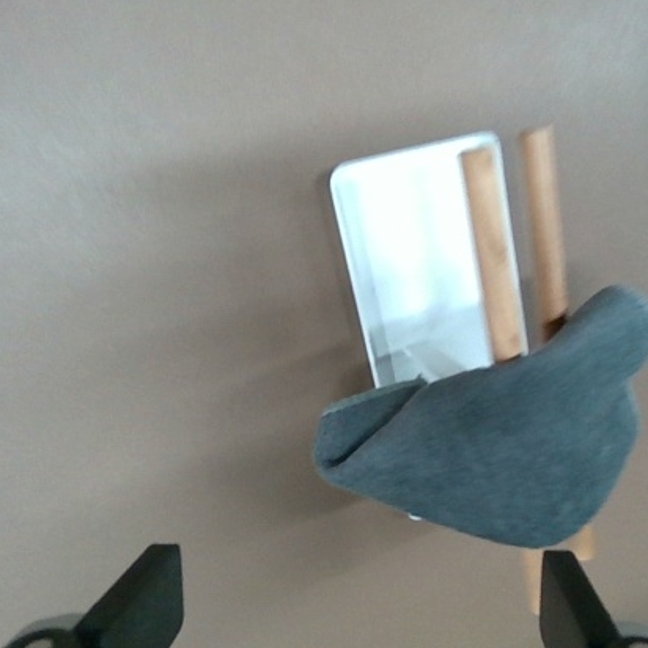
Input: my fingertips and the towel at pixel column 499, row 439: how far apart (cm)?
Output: 12.1 centimeters
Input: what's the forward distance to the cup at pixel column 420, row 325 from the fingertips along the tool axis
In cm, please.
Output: I don't see the cup anywhere in the frame.
